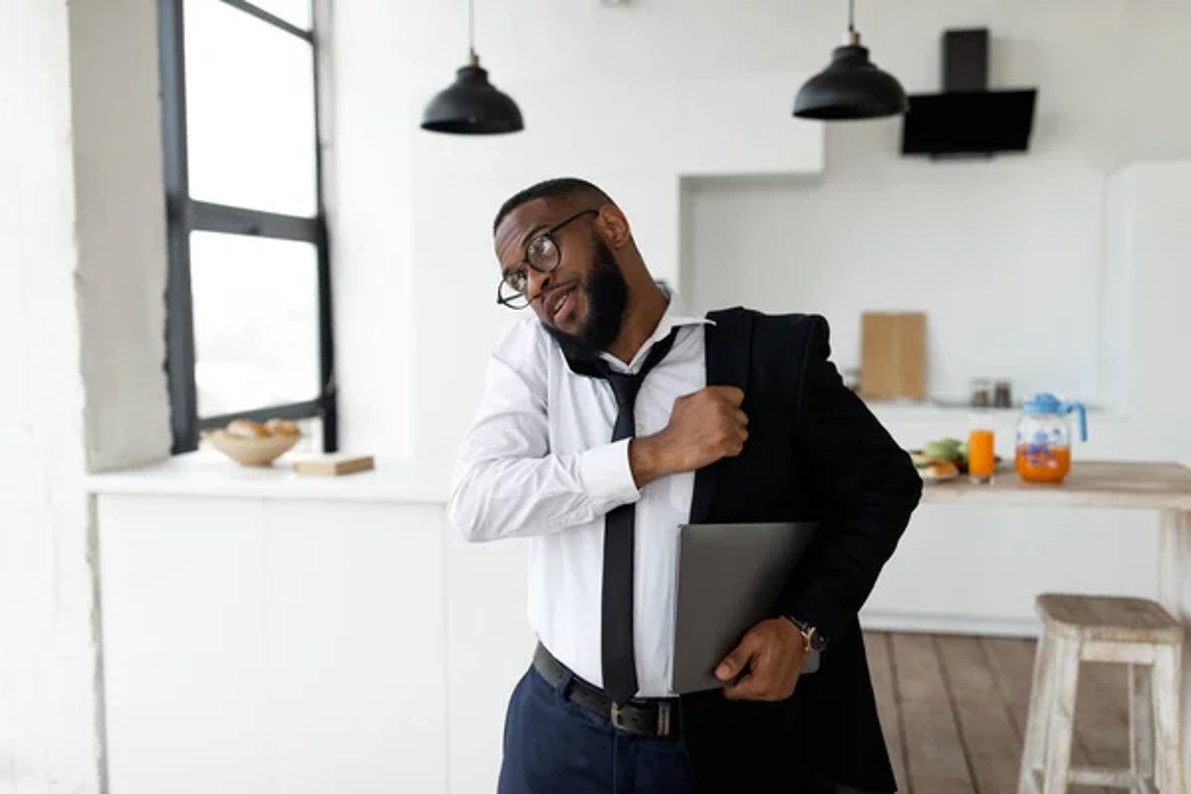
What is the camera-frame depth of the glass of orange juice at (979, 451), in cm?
274.6
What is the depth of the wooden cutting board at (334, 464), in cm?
257.0
